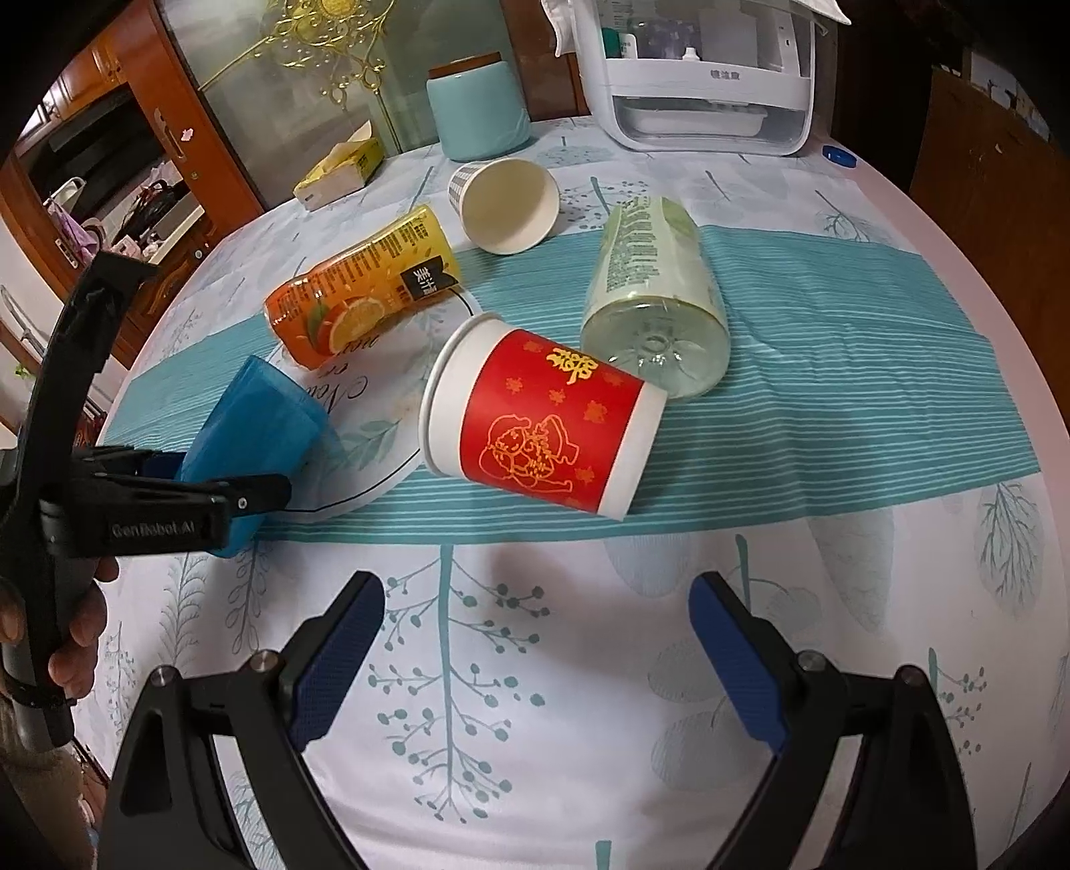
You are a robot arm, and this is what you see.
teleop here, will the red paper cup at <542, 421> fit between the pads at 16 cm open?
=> yes
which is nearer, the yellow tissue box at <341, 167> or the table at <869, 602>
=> the table
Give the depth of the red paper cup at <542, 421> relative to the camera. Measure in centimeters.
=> 13.0 cm
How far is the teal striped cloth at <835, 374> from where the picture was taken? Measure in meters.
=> 0.177 m
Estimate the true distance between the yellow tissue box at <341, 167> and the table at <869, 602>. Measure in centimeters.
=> 65.4 cm
